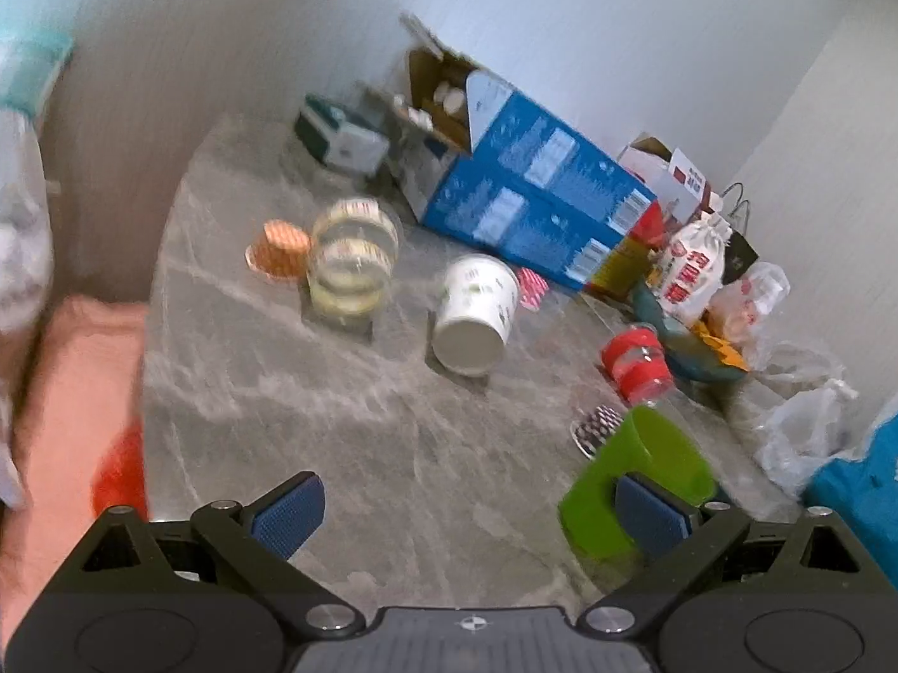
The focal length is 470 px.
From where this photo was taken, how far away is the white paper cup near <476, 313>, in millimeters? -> approximately 323 mm
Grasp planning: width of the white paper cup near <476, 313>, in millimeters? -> approximately 56 mm
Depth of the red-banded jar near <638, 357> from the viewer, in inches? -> approximately 18.8 in
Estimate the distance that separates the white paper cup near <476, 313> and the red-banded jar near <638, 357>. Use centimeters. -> approximately 23.4 cm
